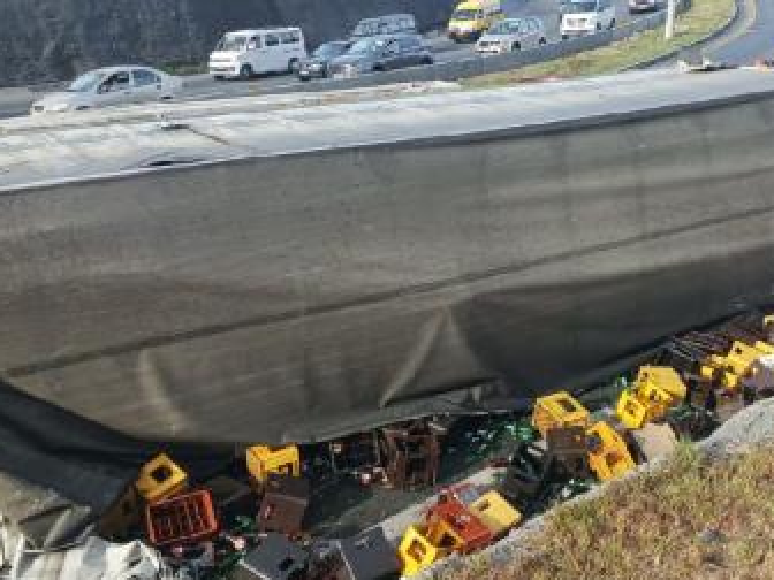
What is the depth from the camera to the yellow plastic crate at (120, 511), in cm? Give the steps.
Opposite edges: (127, 488), (127, 539)
Physical span across the line of sight ≈ 34.3 cm
Apparent span = 539 - 488 = 51 px
Focal length ≈ 990 px
Distance = focal length · physical span / apparent span = 990 · 34.3 / 51 = 665.8 cm
